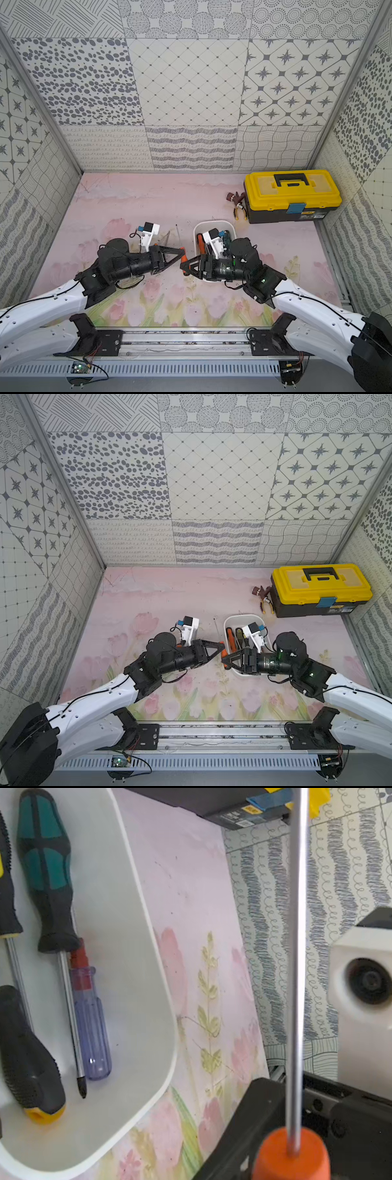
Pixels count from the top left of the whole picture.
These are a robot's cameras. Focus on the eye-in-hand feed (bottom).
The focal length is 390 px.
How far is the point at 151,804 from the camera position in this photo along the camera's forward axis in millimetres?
488

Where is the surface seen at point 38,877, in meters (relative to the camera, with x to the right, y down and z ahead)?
(-0.103, -0.069, 0.303)

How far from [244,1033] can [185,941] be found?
0.609 feet

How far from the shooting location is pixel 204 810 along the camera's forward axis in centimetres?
54.8

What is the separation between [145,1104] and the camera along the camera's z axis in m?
0.290

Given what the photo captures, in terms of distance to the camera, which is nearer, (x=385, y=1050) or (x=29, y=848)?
(x=385, y=1050)

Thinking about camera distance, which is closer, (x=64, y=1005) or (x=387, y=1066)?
(x=387, y=1066)

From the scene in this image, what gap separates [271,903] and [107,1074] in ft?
1.586

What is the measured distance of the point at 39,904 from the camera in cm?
30.9

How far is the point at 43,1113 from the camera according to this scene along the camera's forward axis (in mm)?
281

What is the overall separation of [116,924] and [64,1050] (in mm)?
97

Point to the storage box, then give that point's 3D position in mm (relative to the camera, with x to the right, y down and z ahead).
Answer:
(130, 895), at (-46, -64, 324)

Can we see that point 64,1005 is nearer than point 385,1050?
No

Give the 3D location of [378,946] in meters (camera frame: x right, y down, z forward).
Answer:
(0.067, -0.013, 0.133)

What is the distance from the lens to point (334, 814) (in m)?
0.637

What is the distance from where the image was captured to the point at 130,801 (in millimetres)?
450

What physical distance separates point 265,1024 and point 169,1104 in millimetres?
369

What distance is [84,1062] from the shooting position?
32.5cm
